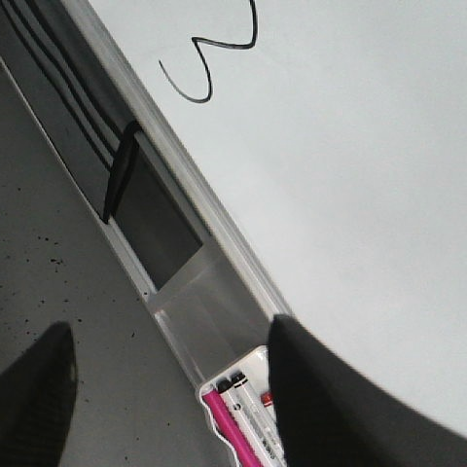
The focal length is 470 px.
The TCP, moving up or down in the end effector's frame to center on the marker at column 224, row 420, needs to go 252 mm down.
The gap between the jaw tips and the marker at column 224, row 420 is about 357 mm.
